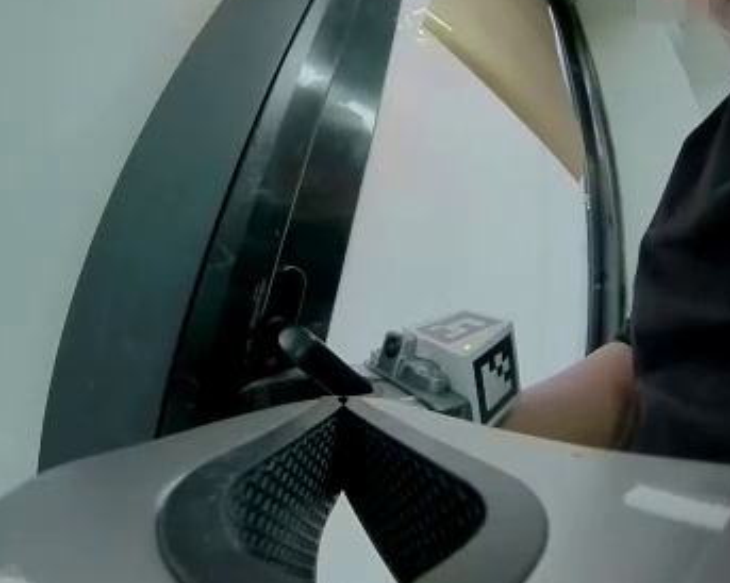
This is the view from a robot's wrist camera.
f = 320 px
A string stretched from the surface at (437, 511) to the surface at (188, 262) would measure 6.5 inches.
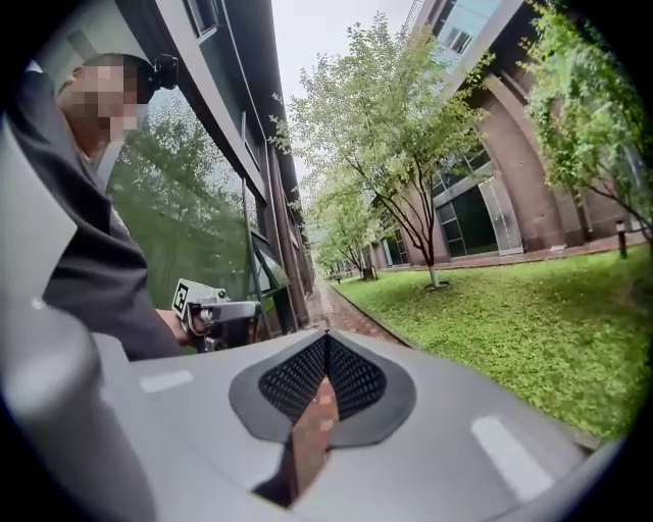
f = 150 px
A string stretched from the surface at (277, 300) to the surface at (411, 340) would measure 79.6 inches.
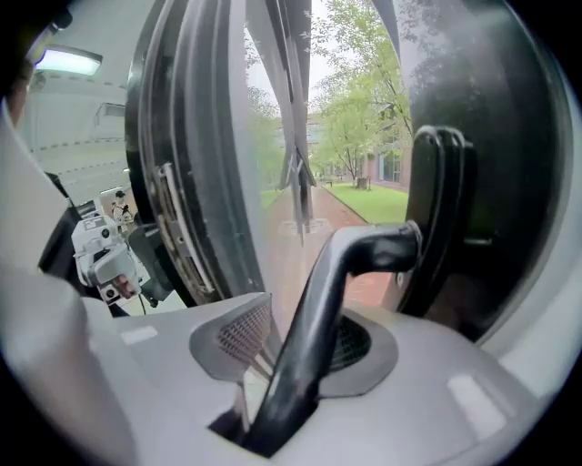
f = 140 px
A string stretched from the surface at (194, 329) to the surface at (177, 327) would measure 0.4 inches.
